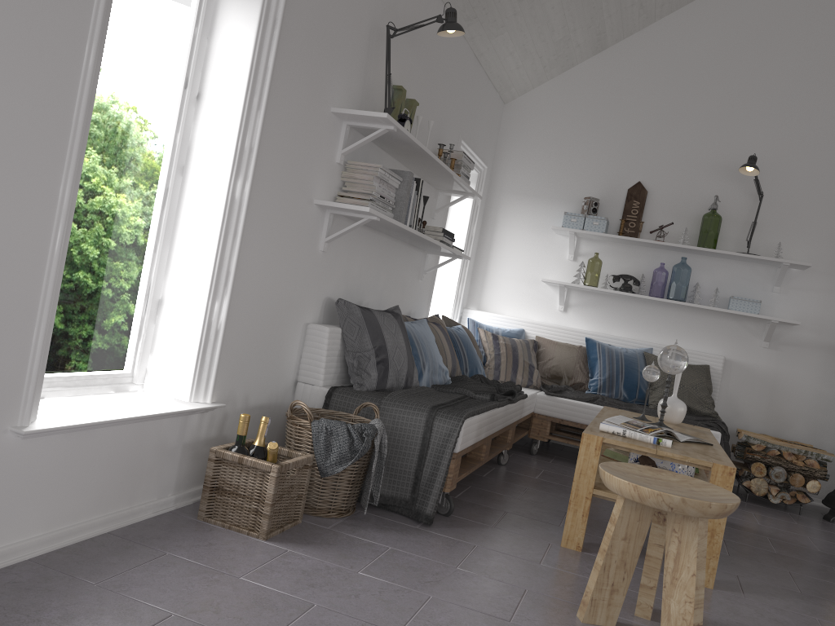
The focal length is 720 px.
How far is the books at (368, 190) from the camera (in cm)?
350.8
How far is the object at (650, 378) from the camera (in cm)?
399.7
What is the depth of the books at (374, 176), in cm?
349.5
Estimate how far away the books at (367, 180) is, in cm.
350.0
